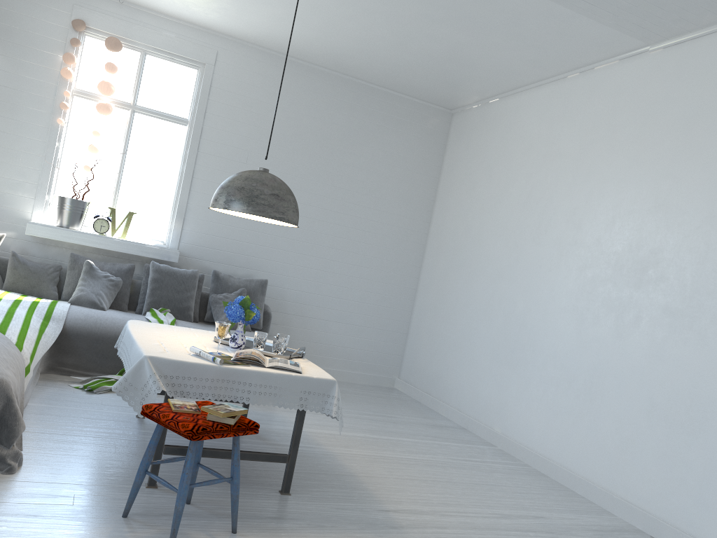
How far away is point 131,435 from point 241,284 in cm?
285

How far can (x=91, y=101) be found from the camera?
21.6 feet

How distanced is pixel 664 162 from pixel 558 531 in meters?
2.85

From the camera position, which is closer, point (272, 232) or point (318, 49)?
point (318, 49)

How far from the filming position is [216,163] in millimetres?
7033

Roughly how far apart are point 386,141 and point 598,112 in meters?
2.87

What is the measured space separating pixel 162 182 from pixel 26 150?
4.46 feet

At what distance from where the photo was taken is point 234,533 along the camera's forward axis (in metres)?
3.04

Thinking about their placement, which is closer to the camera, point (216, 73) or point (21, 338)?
point (21, 338)

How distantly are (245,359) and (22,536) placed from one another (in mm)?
1432

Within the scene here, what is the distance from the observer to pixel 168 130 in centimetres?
688

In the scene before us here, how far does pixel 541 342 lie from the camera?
18.7ft

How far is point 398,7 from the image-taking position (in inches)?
210

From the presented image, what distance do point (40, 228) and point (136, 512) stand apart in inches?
161

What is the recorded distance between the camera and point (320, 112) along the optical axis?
7.43 metres

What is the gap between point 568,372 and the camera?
5.32 metres

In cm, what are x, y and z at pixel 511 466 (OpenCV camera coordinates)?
(132, 160, 534)

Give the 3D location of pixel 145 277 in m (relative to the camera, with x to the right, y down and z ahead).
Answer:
(-2.21, -0.03, 6.46)

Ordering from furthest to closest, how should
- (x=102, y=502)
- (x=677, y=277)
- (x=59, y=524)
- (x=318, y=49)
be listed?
(x=318, y=49)
(x=677, y=277)
(x=102, y=502)
(x=59, y=524)

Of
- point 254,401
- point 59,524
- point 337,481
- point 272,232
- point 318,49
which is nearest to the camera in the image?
point 59,524

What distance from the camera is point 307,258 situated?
753 centimetres

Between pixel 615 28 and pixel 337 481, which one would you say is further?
pixel 615 28

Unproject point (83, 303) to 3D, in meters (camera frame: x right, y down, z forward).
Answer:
(-2.58, 0.22, 5.83)
